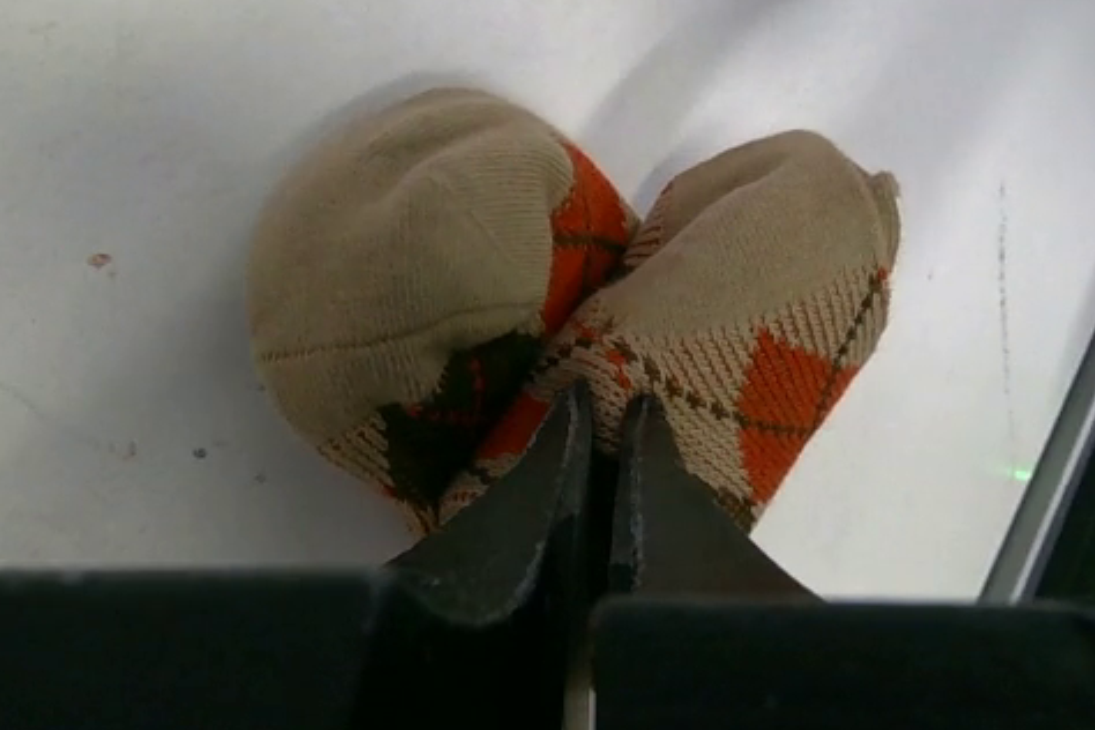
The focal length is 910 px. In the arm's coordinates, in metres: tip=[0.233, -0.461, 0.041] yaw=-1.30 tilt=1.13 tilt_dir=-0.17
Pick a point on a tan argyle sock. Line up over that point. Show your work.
Tan argyle sock: pixel (745, 313)
Going straight down, the gripper lands at: (512, 407)
Error right in the image: about 0.011 m
Error up in the image: about 0.017 m
Image right, in the arm's axes = (cos(yaw), sin(yaw)) = (cos(-1.30), sin(-1.30)) = (0.267, -0.964)
Image up, in the arm's axes = (-sin(yaw), cos(yaw)) = (0.964, 0.267)
Move = error right * image right + error up * image up = 0.011 * (0.267, -0.964) + 0.017 * (0.964, 0.267) = (0.019, -0.006) m
Target = tip + move = (0.233, -0.461) + (0.019, -0.006) = (0.252, -0.467) m
Length of the move = sqrt(0.019^2 + (-0.006)^2) = 0.01992 m
Lined up to begin with (within 0.02 m)? 0.01992 < 0.02, so yes
